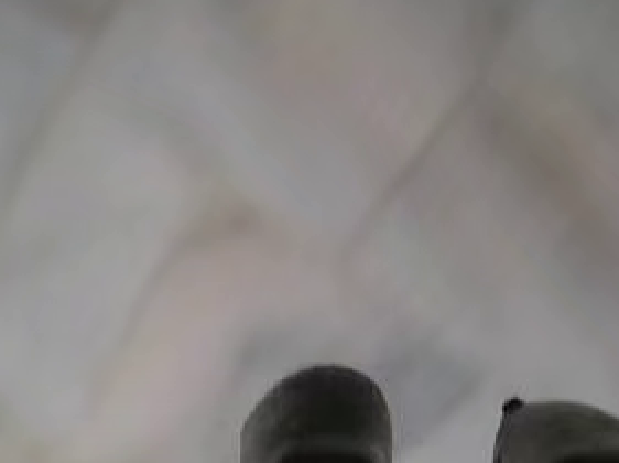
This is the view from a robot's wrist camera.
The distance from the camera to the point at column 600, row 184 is 63.6 cm.
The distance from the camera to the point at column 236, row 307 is 69.6 cm.
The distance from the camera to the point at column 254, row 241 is 70.5 cm.
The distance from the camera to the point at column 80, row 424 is 72.4 cm.
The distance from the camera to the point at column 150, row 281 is 72.8 cm.
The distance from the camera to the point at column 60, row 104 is 79.8 cm.
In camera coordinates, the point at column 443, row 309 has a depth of 65.1 cm.
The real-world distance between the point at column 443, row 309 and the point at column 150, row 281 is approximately 23.7 cm.
